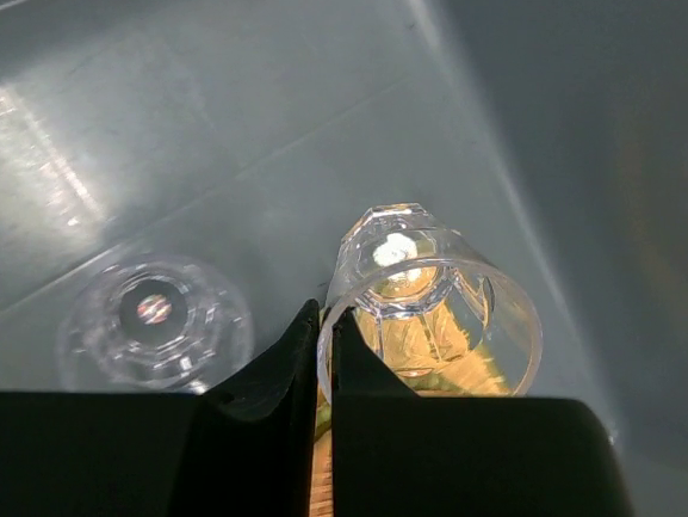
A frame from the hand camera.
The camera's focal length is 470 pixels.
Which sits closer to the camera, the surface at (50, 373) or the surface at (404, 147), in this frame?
The surface at (50, 373) is nearer the lens.
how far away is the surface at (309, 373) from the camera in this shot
Close to 9 cm.
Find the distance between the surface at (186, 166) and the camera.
It's 23 cm away.
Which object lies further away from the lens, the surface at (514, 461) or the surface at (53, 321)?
Probably the surface at (53, 321).
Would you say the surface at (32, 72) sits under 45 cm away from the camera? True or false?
true
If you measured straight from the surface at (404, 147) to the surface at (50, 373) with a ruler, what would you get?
Straight line: 21 cm.
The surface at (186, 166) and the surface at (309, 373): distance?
They're about 17 cm apart.
